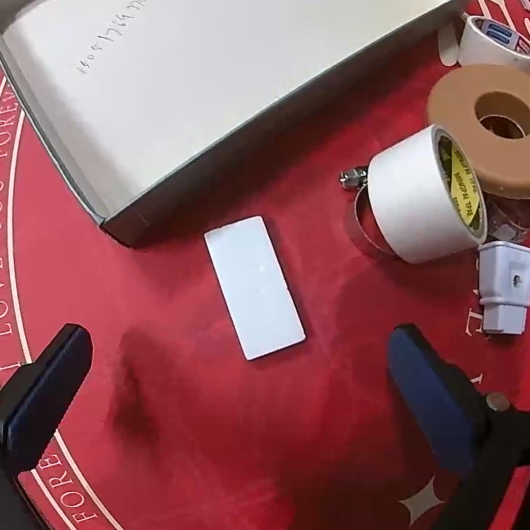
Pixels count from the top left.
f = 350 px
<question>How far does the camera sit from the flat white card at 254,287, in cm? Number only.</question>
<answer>13</answer>
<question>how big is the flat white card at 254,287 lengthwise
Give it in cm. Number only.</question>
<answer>5</answer>
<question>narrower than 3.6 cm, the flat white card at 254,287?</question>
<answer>Yes.</answer>
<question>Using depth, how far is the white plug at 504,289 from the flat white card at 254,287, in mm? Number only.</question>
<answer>113</answer>
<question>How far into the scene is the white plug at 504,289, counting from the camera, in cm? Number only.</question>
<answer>12</answer>
